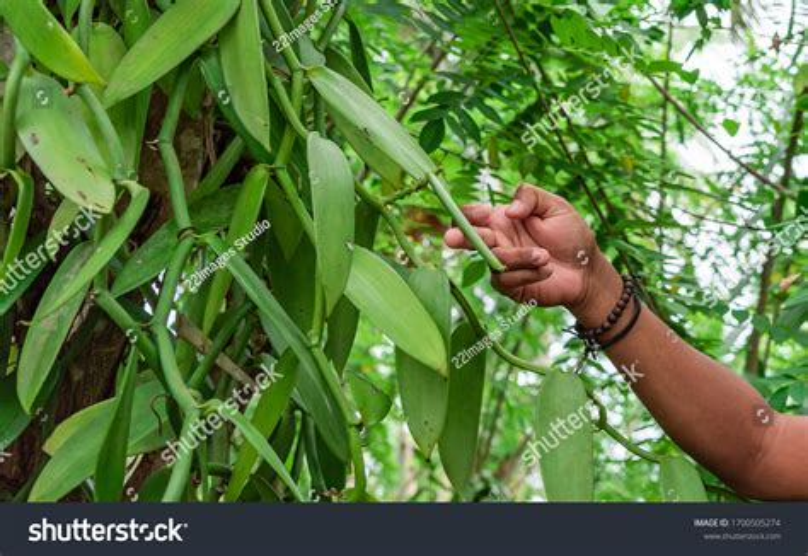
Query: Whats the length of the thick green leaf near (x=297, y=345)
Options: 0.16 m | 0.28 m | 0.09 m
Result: 0.16 m
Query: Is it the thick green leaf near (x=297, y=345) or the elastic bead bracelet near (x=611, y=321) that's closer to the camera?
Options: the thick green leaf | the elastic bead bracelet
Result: the thick green leaf
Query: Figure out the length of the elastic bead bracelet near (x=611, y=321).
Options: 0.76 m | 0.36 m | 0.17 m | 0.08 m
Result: 0.08 m
